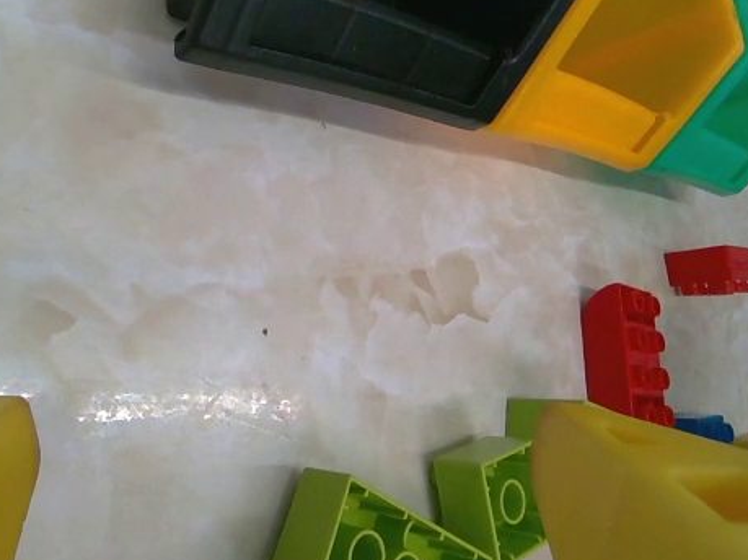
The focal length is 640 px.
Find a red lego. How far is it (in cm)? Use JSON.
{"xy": [628, 381], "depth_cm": 27.0}
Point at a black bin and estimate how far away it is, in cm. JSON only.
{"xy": [437, 43], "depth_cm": 19.4}
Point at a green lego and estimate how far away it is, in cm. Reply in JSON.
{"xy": [346, 534], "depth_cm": 16.4}
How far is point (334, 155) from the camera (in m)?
0.220
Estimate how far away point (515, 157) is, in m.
0.290
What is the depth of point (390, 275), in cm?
22.3
